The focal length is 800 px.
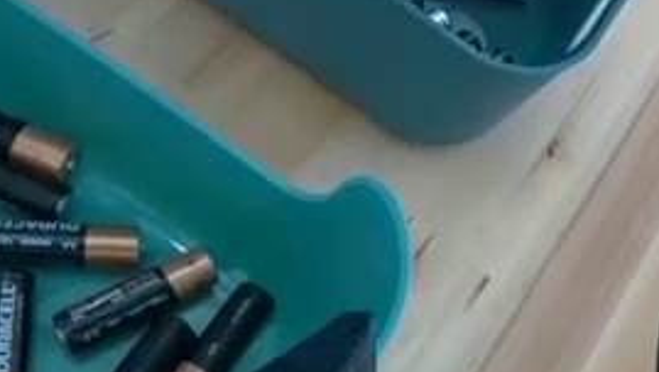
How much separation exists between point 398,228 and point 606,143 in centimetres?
17.4

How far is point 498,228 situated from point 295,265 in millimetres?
95

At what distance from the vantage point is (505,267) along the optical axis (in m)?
0.30

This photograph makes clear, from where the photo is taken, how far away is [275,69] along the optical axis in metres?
0.32

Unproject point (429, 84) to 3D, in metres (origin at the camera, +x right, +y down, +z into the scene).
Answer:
(0.034, -0.034, 0.267)

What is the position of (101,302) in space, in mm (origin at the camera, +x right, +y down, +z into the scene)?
(-67, 35, 248)

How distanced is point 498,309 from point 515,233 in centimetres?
3.4

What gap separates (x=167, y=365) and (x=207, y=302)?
27 millimetres

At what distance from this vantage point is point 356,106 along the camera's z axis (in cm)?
31.8

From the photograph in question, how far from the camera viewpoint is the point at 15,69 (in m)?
0.27

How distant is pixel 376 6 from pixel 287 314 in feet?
0.34

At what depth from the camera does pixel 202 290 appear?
0.859 feet

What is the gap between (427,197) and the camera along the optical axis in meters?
0.31

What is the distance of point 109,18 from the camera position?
31.2cm

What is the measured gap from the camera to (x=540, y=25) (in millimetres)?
356

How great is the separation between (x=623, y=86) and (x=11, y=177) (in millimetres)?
259

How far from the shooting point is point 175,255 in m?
0.27

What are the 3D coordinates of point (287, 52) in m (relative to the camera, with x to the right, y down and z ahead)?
(-0.014, -0.050, 0.310)
